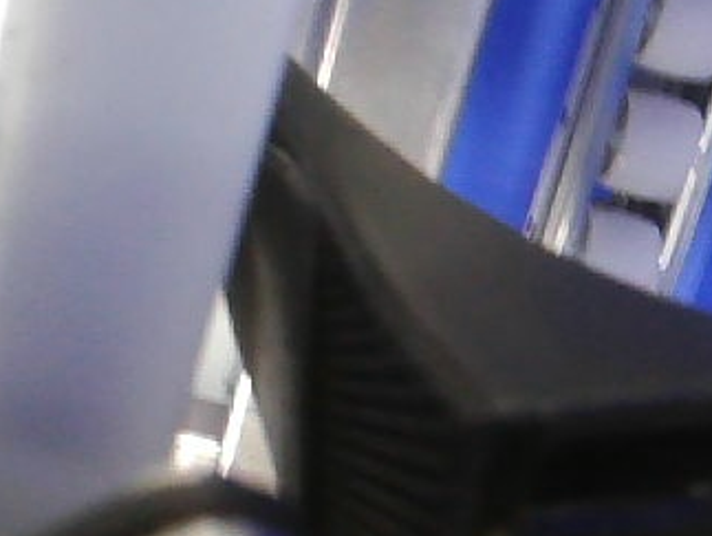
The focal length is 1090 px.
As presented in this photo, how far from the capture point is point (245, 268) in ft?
0.368

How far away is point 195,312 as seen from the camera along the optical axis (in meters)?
0.081

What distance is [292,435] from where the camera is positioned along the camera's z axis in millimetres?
101

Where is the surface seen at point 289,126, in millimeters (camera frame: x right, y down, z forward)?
(-6, -13, 103)

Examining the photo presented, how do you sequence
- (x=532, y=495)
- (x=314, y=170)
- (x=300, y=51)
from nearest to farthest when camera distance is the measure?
(x=532, y=495) → (x=314, y=170) → (x=300, y=51)

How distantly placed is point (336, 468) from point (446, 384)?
28mm

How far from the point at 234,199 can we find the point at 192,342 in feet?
0.036

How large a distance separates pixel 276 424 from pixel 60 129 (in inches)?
1.66

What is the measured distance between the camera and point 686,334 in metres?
0.070

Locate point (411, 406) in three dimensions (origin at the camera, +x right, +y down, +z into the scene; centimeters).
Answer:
(0.3, 0.9, 6.9)

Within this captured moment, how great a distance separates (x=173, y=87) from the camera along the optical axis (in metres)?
0.076

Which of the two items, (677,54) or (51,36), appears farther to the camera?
(677,54)

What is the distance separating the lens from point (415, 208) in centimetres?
9.0

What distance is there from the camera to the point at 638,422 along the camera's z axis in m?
0.062

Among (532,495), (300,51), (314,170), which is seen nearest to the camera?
(532,495)

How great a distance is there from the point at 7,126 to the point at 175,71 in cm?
1.2

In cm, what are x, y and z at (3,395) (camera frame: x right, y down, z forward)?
(-2.4, 0.9, 7.5)

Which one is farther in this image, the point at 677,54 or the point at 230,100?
the point at 677,54

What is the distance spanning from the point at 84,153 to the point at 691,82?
25.0 centimetres

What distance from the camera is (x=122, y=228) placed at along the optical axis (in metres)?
0.078

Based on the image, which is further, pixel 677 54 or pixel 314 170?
pixel 677 54

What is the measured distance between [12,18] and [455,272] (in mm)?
36

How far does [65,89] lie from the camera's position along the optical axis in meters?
0.074
